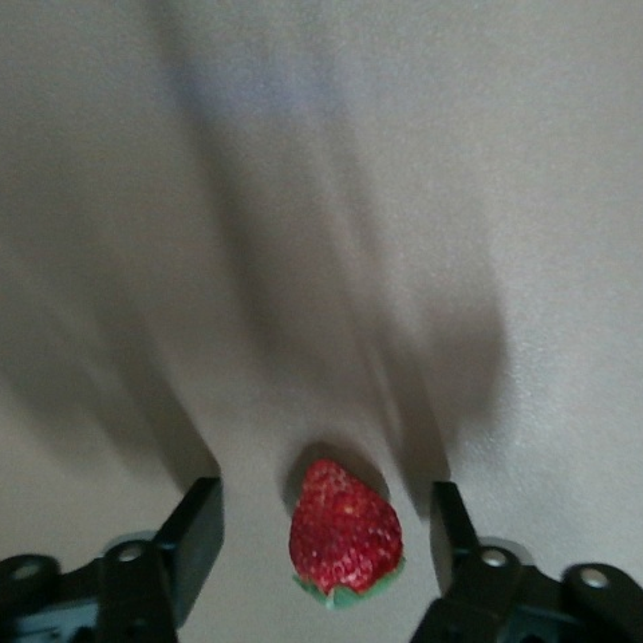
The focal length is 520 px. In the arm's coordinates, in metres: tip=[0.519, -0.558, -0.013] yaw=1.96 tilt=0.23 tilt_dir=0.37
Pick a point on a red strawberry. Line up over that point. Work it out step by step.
Red strawberry: pixel (343, 541)
Going straight down, the gripper lands at: (326, 523)
Gap right in the image ≈ 0.006 m
Gap up in the image ≈ 0.018 m (measured in the arm's xy plane; from this camera angle, the point appears below the landing spot)
Image right, in the arm's axes = (cos(yaw), sin(yaw)) = (cos(1.96), sin(1.96)) = (-0.379, 0.925)
Image up, in the arm's axes = (-sin(yaw), cos(yaw)) = (-0.925, -0.379)
Move = gap right · image right + gap up · image up = 0.006 · (-0.379, 0.925) + 0.018 · (-0.925, -0.379) = (-0.019, -0.001) m
Target = tip + move = (0.519, -0.558) + (-0.019, -0.001) = (0.500, -0.559) m
Distance to move = √((-0.019)² + (-0.001)²) = 0.019 m
Lined up before the move (within 0.02 m)? 0.019 < 0.02, so yes
